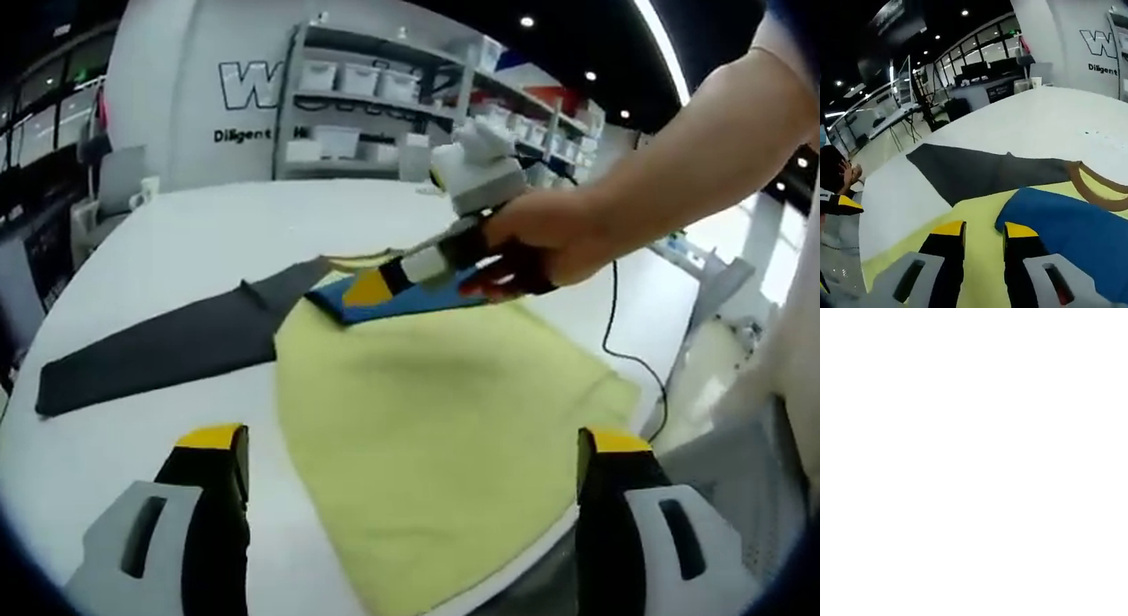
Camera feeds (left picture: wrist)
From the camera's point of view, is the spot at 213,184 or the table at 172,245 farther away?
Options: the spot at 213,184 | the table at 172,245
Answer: the spot at 213,184
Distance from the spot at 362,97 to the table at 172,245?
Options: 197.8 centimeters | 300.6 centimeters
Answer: 197.8 centimeters
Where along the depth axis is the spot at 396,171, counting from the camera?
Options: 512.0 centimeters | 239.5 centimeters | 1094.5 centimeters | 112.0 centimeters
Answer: 239.5 centimeters
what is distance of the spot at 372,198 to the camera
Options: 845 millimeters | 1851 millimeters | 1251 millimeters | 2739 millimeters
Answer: 845 millimeters
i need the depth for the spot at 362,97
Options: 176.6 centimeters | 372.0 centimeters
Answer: 176.6 centimeters
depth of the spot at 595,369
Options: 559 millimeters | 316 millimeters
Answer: 316 millimeters
